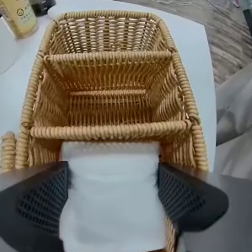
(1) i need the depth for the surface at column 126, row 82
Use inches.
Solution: That's 5.8 inches.
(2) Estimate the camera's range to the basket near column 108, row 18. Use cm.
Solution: Approximately 10.9 centimetres.
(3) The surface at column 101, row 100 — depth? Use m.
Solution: The camera is 0.170 metres from the surface at column 101, row 100.
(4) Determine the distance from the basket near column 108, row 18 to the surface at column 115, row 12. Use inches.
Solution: 0.4 inches
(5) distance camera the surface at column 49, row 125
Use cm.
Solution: The surface at column 49, row 125 sits about 10.7 centimetres away.
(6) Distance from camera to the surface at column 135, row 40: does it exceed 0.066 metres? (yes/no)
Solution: Yes.
